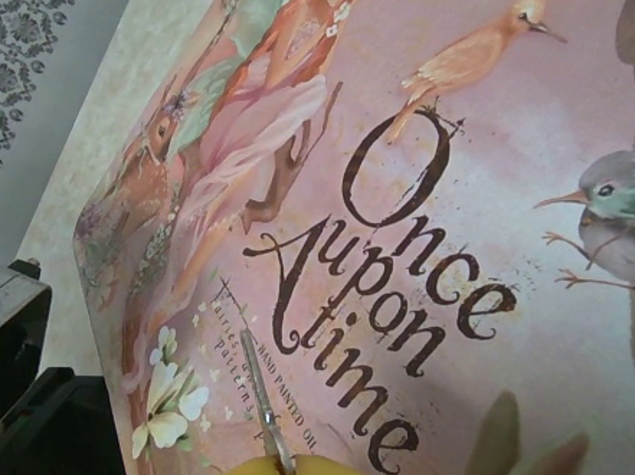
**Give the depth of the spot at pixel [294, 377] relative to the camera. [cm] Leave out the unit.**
11.6

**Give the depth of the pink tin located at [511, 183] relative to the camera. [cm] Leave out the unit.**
9.6

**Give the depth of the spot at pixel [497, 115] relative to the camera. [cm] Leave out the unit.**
10.3

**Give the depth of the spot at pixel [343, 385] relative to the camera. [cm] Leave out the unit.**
10.6

